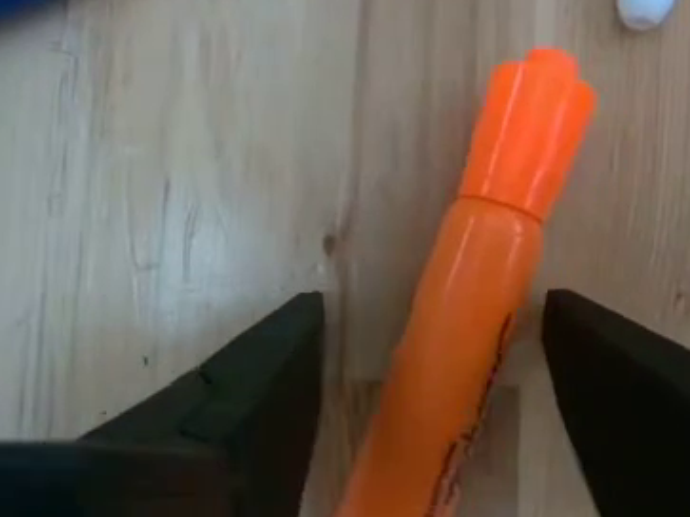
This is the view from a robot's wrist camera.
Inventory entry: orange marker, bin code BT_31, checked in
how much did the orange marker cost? Can't tell the price from a photo.
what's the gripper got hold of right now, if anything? Nothing yet, the orange marker is just lying between its fingers.
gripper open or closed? open
What's the distance between the gripper's fingertips and the stubby orange plastic marker near (464,320)? 0.7 in
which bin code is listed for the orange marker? BT_31
